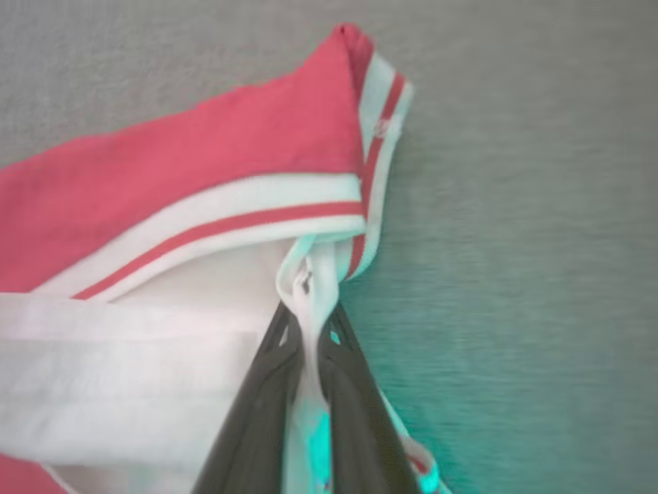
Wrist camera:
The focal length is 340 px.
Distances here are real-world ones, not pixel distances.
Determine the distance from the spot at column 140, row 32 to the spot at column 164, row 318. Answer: About 12.8 cm.
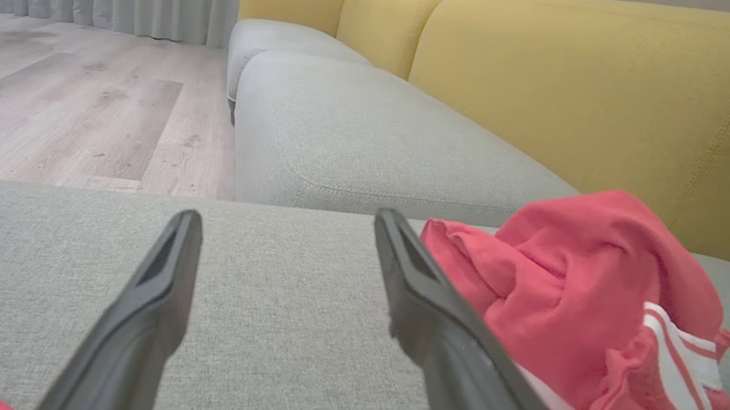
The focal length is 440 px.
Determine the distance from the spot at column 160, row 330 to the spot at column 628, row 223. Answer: About 22.9 cm.
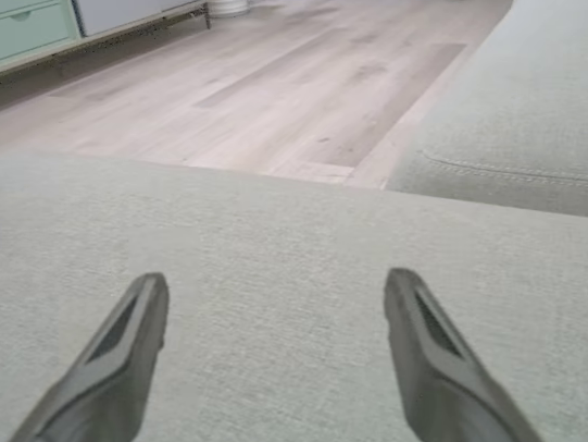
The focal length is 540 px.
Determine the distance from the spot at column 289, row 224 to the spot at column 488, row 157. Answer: About 25.1 cm.
